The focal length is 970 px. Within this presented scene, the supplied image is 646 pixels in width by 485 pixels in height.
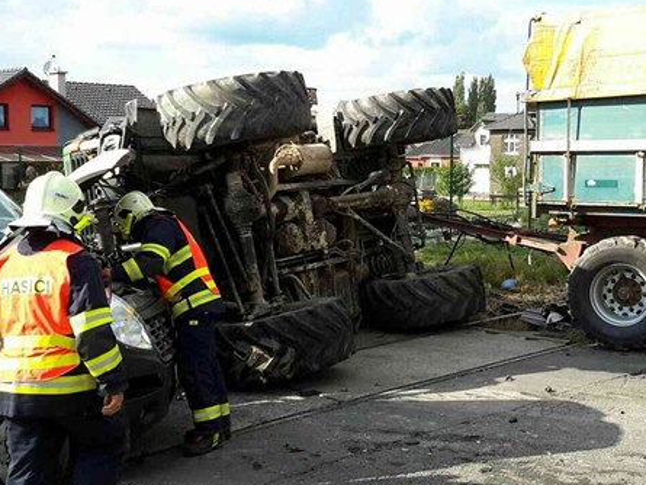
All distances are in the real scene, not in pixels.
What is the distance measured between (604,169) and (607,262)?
0.85 metres

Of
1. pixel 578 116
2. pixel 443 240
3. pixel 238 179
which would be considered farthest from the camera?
pixel 443 240

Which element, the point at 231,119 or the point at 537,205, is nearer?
the point at 231,119

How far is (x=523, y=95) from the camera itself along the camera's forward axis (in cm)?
941

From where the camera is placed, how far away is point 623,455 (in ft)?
18.6

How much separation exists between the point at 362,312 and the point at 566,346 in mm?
2045

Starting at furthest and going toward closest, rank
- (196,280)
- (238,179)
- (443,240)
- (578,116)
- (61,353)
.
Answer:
(443,240), (578,116), (238,179), (196,280), (61,353)

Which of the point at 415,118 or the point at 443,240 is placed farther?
the point at 443,240

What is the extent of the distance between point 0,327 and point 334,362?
368cm

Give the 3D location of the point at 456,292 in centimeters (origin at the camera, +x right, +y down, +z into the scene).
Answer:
(134, 50, 972)

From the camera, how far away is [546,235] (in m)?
10.5

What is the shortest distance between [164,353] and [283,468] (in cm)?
116

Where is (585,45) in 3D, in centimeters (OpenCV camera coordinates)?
(246, -184, 910)

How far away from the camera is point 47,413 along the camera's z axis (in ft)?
13.0

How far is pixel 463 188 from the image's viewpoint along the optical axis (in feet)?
175

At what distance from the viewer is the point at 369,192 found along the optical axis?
9.67m

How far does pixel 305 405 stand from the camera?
22.8 feet

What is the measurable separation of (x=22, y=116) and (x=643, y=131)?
35.3 m

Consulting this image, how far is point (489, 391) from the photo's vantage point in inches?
291

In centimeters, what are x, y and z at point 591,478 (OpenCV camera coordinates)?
(145, 127, 525)

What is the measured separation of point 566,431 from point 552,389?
4.03ft

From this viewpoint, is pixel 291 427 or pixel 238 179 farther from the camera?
pixel 238 179

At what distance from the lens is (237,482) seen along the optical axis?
532 cm
